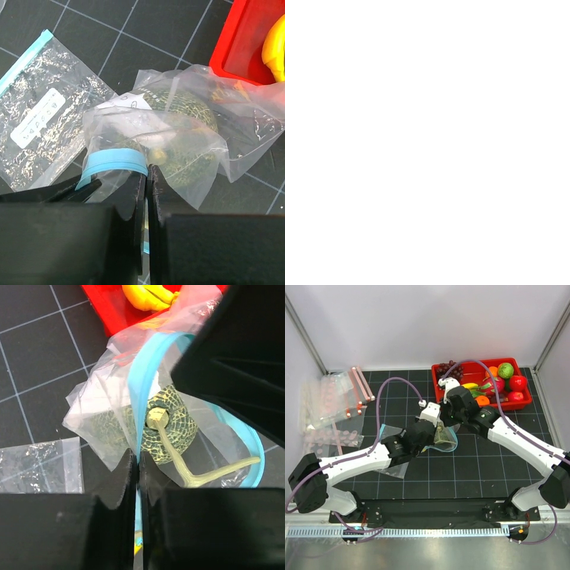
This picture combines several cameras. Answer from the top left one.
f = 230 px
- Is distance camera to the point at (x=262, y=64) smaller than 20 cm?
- no
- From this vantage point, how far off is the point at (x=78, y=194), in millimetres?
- approximately 158 mm
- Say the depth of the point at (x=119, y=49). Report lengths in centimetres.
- approximately 36.3 cm
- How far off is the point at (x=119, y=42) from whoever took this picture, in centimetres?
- approximately 36.3 cm
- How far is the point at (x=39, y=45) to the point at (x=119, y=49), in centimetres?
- approximately 13.5 cm
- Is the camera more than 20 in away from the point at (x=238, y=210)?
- no
